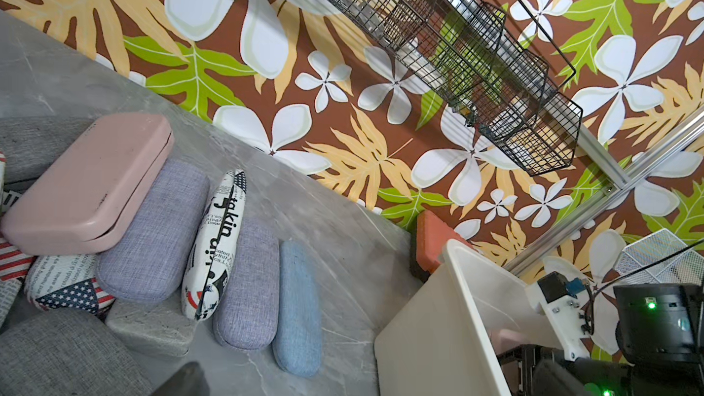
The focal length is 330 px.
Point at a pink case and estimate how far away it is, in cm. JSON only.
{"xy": [72, 217], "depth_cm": 23.9}
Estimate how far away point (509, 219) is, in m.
0.85
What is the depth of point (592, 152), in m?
0.73
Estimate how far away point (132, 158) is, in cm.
29.3
